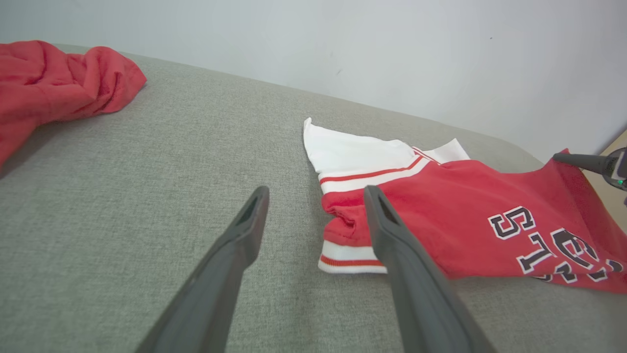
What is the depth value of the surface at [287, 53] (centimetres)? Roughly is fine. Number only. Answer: 56
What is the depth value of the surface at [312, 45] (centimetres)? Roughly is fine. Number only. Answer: 55
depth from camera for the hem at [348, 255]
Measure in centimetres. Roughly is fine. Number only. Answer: 14
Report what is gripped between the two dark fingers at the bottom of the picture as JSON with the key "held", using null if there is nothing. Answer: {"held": null}
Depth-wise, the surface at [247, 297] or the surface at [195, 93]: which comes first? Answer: surface at [247, 297]
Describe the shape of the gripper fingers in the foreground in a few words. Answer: long, narrow and tapered
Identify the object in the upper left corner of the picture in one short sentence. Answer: It is a crumpled piece of red fabric.
